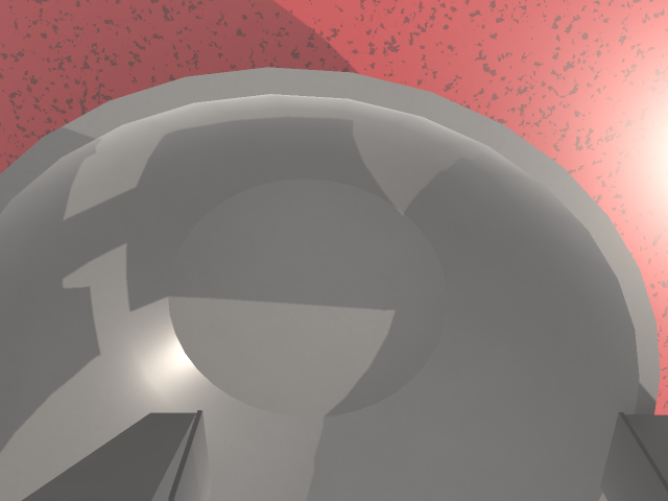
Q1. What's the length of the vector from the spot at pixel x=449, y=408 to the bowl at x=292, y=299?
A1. My estimate is 1.6 in.

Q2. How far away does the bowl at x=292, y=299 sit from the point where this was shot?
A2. It's about 4.8 in away.

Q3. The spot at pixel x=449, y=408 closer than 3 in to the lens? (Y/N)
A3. N

